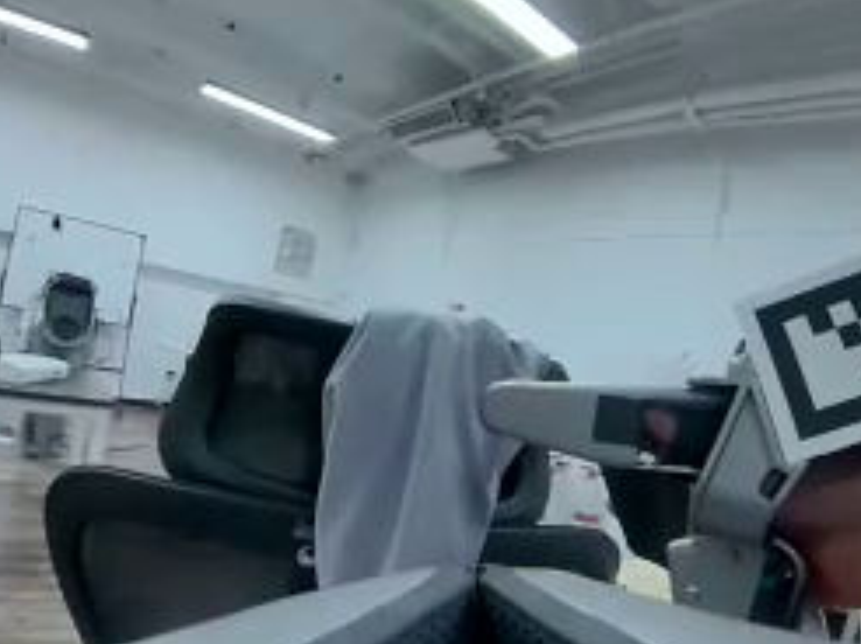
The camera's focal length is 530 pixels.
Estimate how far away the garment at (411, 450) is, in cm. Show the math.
Actual span ≈ 10.9 cm
Endpoints: (323, 444), (508, 458)
Span in pixels = √((508 − 323)² + (458 − 444)²) = 186 px
Distance = focal length × actual span / span in pixels = 530 × 10.9 / 186 = 31.1 cm
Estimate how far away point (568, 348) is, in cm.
389.6
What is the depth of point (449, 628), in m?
0.095
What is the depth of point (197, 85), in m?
4.627
